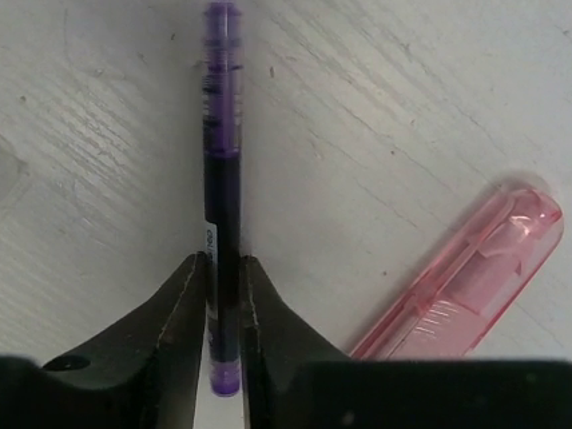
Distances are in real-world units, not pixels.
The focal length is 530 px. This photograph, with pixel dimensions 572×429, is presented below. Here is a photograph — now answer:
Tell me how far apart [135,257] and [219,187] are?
0.033 metres

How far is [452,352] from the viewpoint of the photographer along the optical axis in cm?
15.6

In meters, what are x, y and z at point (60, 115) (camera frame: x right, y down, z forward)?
(-0.056, -0.025, 0.126)

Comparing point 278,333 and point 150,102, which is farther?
point 150,102

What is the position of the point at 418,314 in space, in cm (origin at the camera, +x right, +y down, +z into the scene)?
(3.7, 2.8, 15.2)

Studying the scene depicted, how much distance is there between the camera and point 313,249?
0.151 metres

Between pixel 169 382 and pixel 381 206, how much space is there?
87 mm

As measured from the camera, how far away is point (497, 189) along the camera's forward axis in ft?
0.492

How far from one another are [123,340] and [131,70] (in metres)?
0.070

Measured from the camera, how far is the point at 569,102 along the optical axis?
14.2cm

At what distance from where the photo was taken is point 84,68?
0.122 meters

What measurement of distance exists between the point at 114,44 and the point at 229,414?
0.394 ft

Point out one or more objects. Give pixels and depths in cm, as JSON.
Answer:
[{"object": "thin purple pen", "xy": [221, 120], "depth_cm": 12.8}, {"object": "pink marker", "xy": [465, 275], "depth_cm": 14.9}]

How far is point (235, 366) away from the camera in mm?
159

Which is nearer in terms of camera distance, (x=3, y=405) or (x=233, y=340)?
(x=3, y=405)

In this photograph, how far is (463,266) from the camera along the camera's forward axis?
0.149 meters

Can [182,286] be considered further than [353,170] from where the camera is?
No

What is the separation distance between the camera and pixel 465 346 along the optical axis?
156mm
